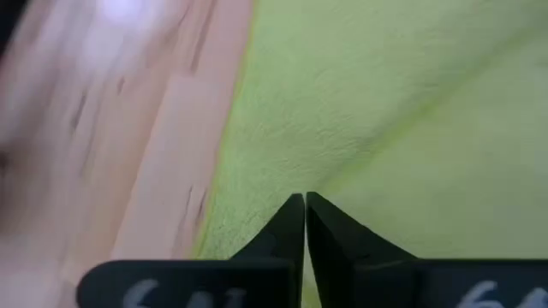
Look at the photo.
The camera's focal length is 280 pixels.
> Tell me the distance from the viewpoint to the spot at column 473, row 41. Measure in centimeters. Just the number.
12.8
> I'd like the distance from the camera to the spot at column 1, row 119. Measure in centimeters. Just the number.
24.9
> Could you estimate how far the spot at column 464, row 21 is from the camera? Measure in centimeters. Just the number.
13.1
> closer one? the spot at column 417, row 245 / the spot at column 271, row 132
spot at column 417, row 245
